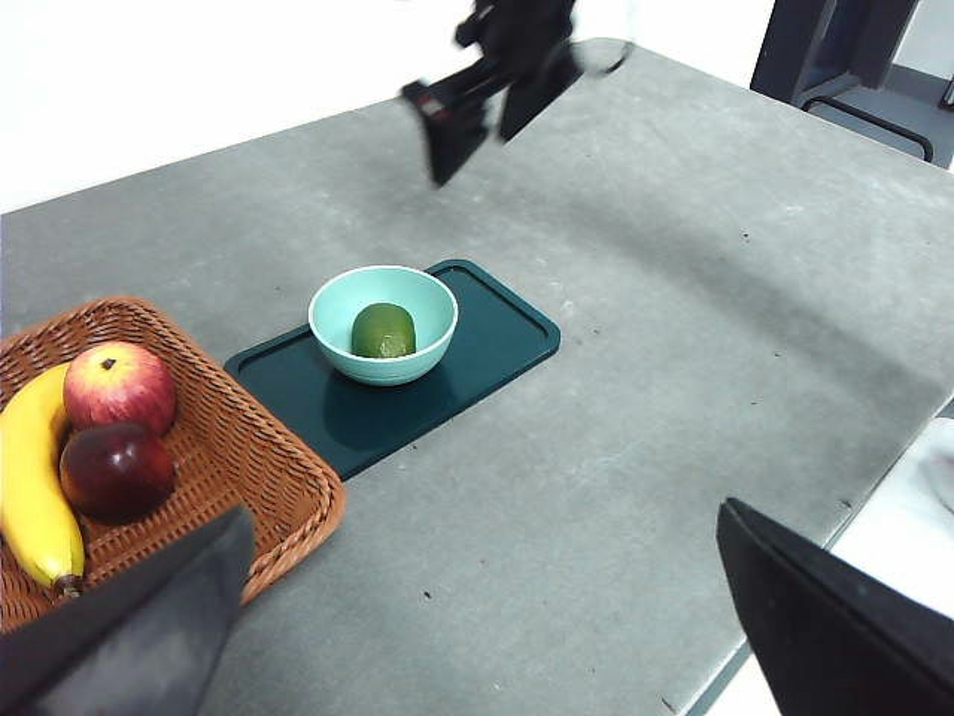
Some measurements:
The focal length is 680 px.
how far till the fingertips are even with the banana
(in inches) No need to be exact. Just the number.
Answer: 11
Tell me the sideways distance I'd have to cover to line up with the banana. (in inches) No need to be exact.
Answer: 11 left
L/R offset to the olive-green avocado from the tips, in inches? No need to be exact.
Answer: 3 left
